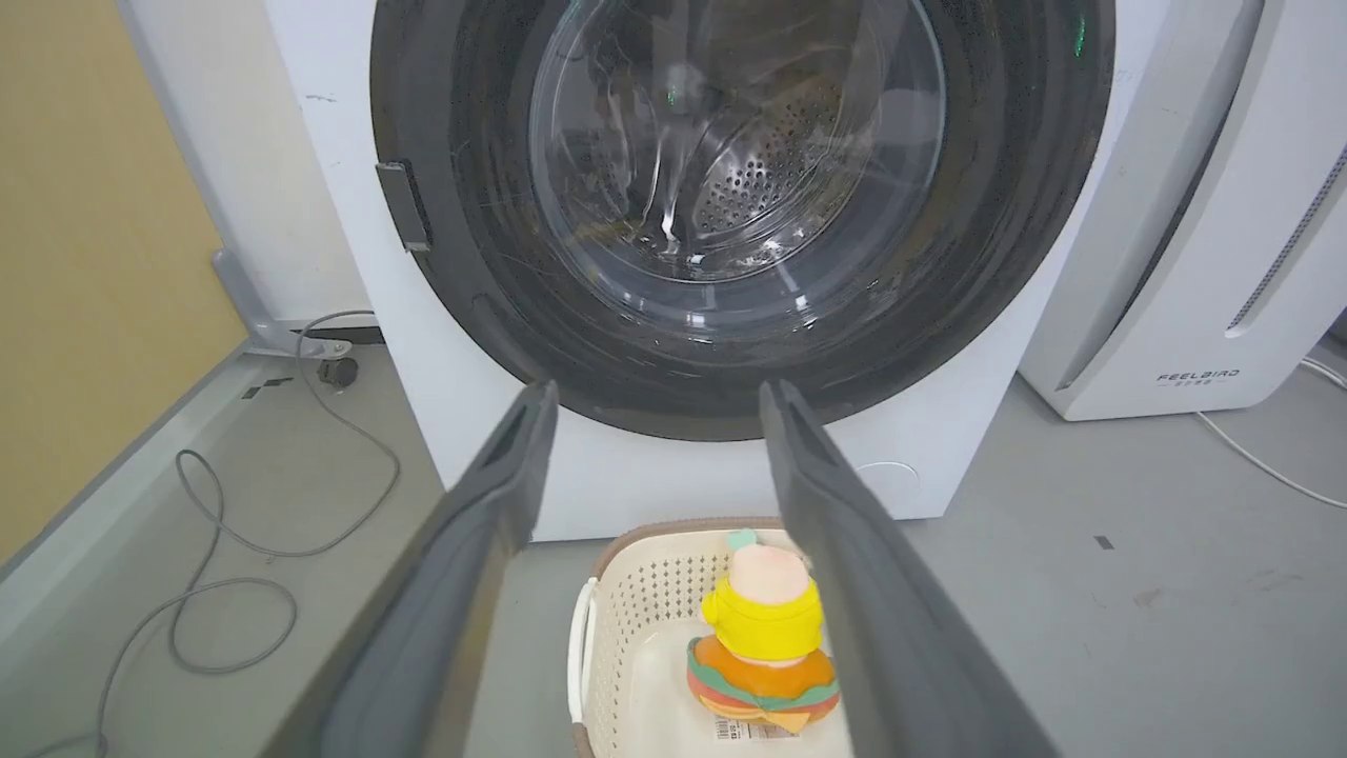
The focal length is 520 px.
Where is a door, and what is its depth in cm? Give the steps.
Location: (475, 262)
Edge pixels: (396, 221), (1061, 221)
Span in the image = 1061 - 396 = 665 px
Real span ~ 47.4 cm
Depth = focal length * real span / span in the image = 520 * 47.4 / 665 = 37.1 cm
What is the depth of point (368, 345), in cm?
108.0
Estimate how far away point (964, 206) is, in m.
0.374
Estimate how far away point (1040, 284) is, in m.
0.451
